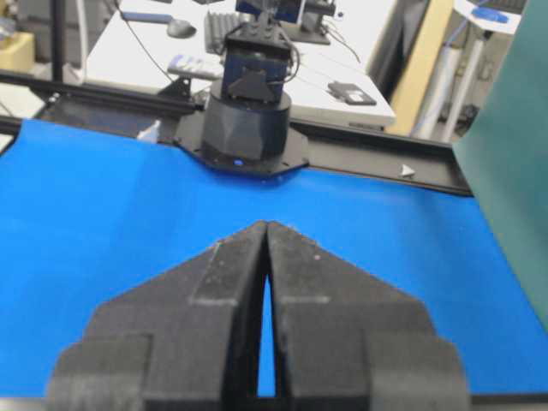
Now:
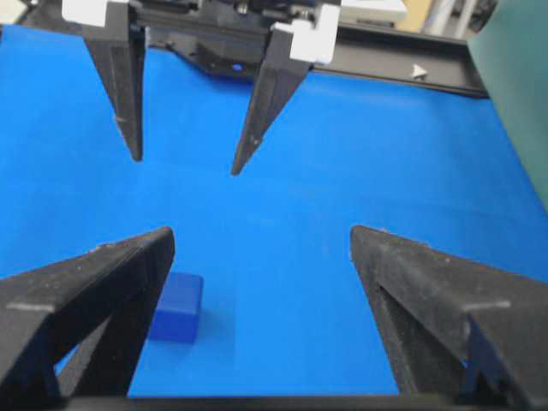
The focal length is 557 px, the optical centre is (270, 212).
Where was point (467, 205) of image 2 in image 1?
[454, 295]
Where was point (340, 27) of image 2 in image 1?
[334, 130]
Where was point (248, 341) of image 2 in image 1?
out of view
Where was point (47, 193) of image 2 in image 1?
[55, 273]
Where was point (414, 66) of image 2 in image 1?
[403, 166]
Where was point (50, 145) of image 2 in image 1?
[60, 230]
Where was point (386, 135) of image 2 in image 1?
[377, 228]
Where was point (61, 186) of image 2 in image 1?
[68, 267]
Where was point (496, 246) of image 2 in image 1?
[483, 335]
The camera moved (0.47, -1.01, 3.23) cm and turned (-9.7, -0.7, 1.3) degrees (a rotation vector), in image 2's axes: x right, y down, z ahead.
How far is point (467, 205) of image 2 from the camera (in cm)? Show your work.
Match in image 1: (454, 295)
Lens distortion: small
With the camera's turn undone = (454, 295) rotated by (9.7, 0.7, -1.3) degrees = (460, 196)
Parallax in y = 196 - 205 = -9 px, too small to triangulate
Estimated depth ≈ 61.4 cm
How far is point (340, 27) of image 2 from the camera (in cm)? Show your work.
Match in image 1: (334, 130)
Lens distortion: small
With the camera's turn undone = (334, 130) rotated by (9.7, 0.7, -1.3) degrees = (341, 28)
Parallax in x = 341 - 340 = 1 px, too small to triangulate
Estimated depth ≈ 84.6 cm
